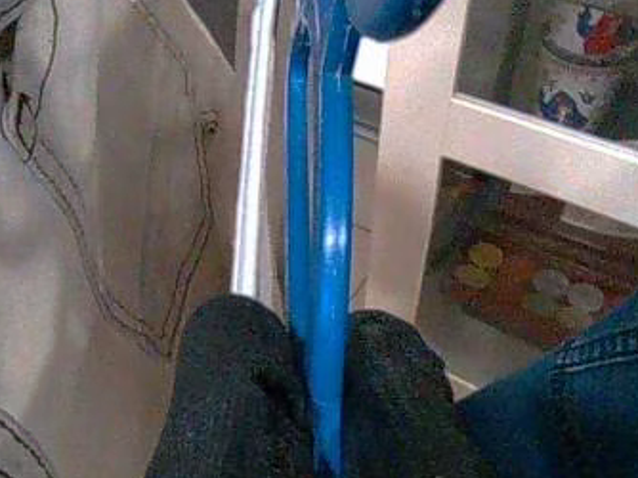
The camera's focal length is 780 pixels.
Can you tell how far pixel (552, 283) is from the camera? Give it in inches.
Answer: 33.7 inches
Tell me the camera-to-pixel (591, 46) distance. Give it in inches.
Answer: 27.9 inches
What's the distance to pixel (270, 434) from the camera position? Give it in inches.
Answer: 2.7 inches
